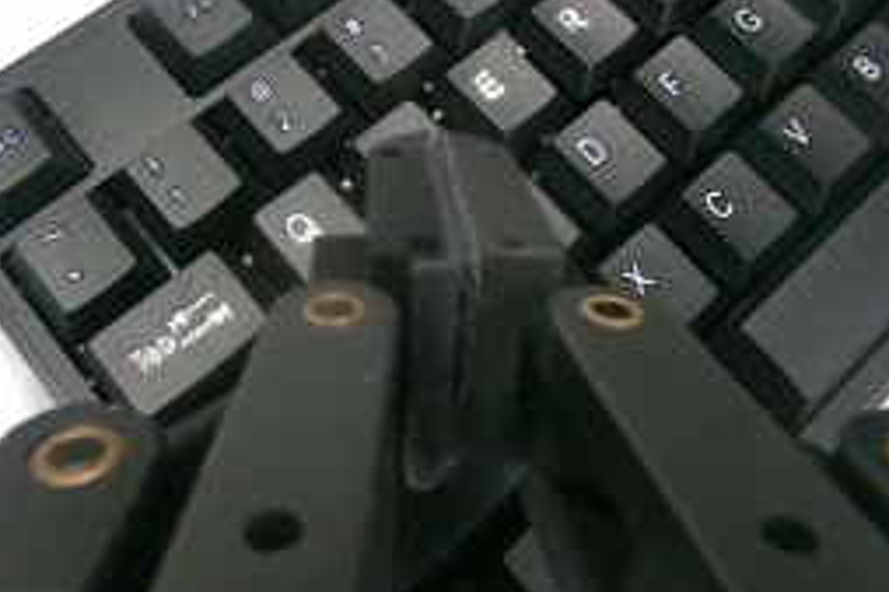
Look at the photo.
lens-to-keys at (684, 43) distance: 0.123 m.
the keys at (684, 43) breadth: 0.016 m.
